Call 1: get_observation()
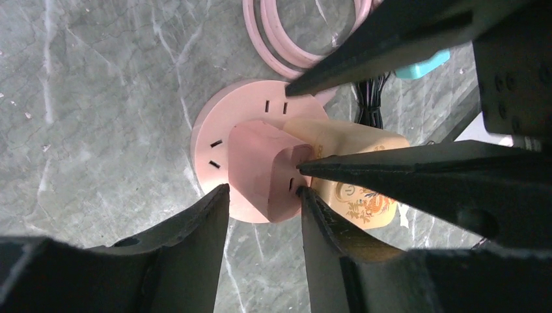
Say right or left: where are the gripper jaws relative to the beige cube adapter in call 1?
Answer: Left
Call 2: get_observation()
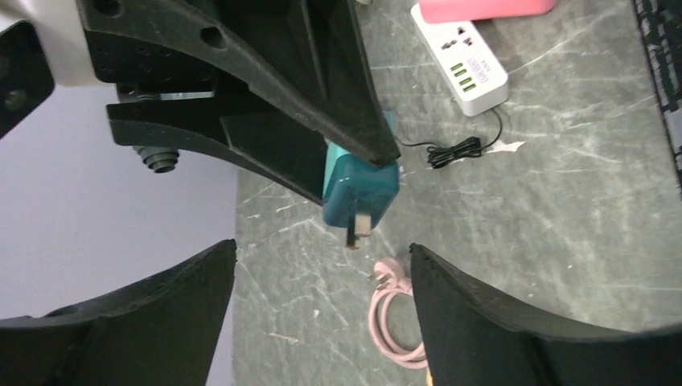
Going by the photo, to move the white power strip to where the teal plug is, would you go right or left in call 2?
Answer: Left
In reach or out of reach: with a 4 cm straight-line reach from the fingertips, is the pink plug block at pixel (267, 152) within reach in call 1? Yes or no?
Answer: Yes
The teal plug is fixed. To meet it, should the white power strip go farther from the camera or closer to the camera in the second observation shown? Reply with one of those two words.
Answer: Closer
